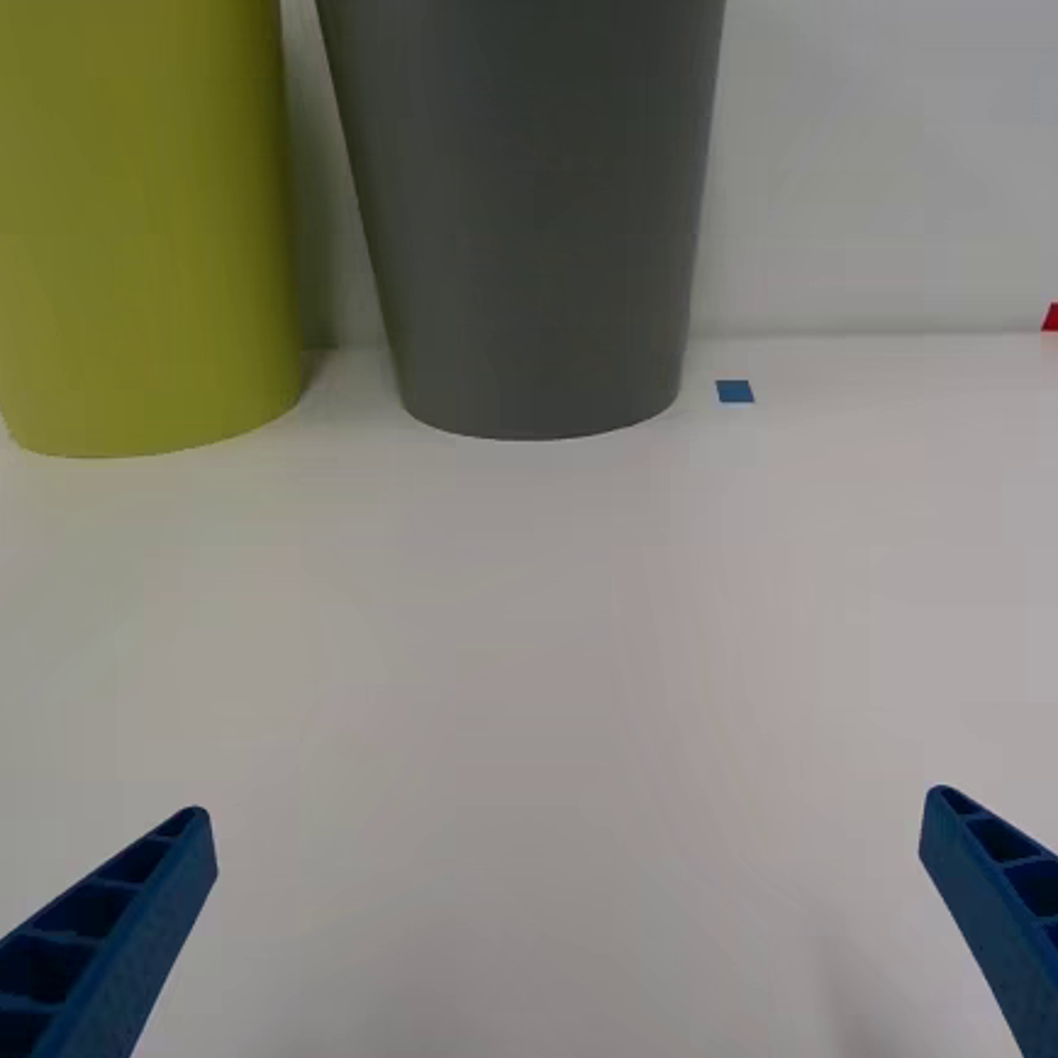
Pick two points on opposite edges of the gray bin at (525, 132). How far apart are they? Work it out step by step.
Physical size: about 16.5 cm
Edges: (352, 164), (703, 164)
Size in pixels = 703 - 352 = 351 px
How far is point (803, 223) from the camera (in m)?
0.598
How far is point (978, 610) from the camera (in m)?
0.332
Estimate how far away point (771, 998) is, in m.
0.201
